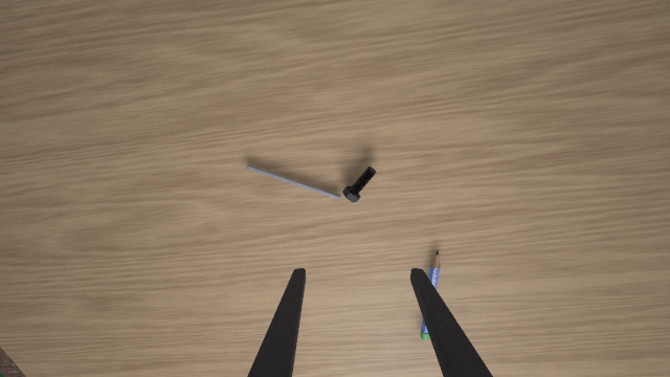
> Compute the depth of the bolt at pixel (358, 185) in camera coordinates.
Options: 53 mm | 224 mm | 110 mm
224 mm
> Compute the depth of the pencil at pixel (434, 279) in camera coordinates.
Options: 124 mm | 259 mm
259 mm
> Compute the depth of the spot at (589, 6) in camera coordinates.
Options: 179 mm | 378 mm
179 mm
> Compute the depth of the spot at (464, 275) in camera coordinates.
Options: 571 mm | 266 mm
266 mm
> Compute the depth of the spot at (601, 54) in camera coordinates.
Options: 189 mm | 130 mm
189 mm
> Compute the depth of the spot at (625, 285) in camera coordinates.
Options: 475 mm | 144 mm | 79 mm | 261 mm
261 mm
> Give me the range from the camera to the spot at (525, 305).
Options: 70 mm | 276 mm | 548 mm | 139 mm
276 mm
